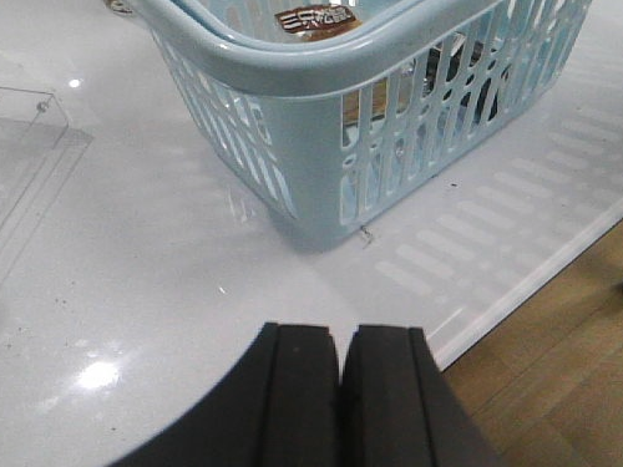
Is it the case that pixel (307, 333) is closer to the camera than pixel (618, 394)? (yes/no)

Yes.

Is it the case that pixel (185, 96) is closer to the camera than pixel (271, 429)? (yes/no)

No.

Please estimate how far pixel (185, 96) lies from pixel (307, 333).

Around 34.9 centimeters.

